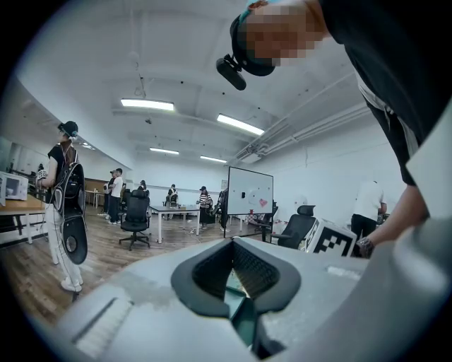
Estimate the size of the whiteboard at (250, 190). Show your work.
Actual size: about 83.7 cm
Edge pixels: (249, 212), (251, 171)
Size in the image = sqrt((251 - 249)^2 + (212 - 171)^2) = 41 px
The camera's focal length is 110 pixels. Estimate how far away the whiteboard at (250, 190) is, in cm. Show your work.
Depth = focal length * actual size / size in the image = 110 * 83.7 / 41 = 224.6 cm
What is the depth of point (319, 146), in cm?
219.5
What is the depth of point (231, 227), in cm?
382.0
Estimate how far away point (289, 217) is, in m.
2.821
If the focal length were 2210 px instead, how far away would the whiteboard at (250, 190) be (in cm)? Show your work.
Depth = focal length * actual size / size in the image = 2210 * 83.7 / 41 = 4511.6 cm
